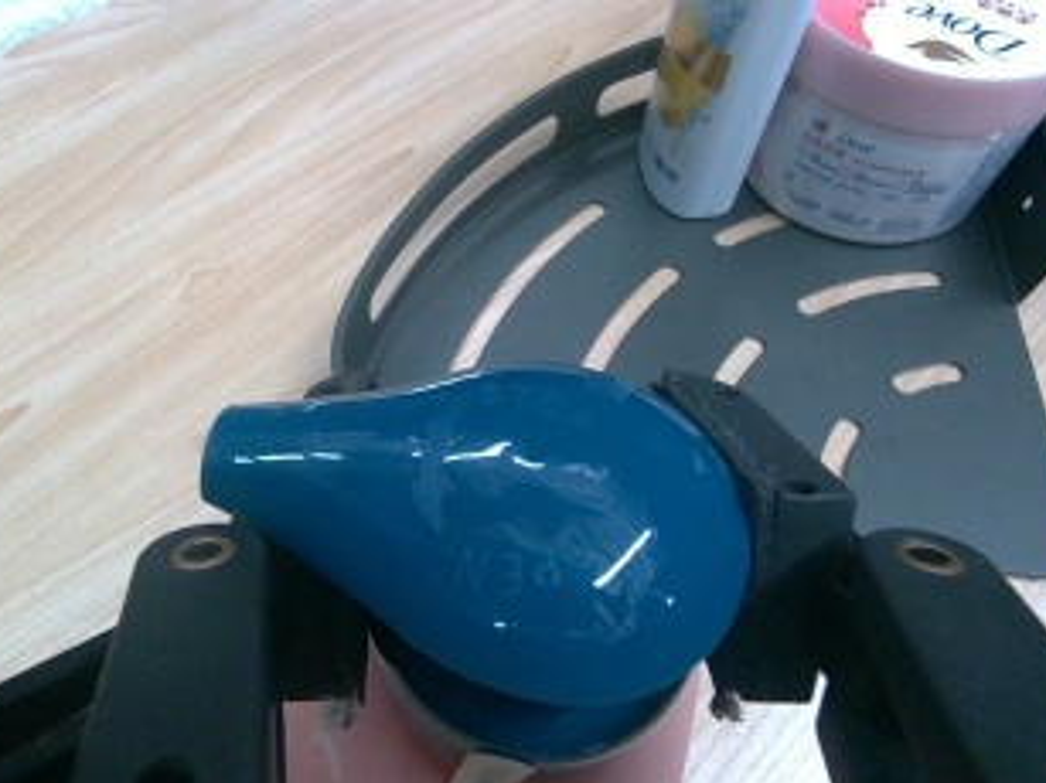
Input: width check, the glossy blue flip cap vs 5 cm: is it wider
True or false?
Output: False
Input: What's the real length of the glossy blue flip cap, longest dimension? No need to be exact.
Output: 5 cm
